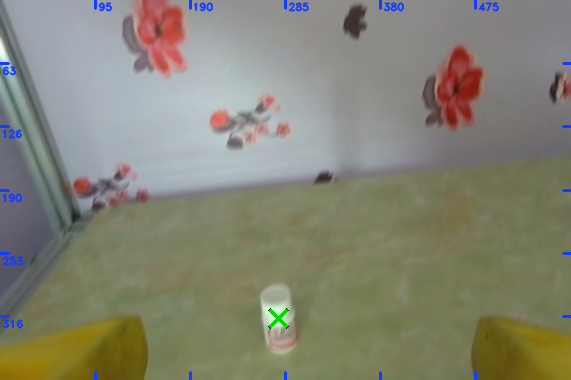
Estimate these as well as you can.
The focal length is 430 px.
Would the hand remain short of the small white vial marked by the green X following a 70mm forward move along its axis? yes
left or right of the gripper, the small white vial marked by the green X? left
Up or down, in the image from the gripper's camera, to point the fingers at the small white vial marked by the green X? down
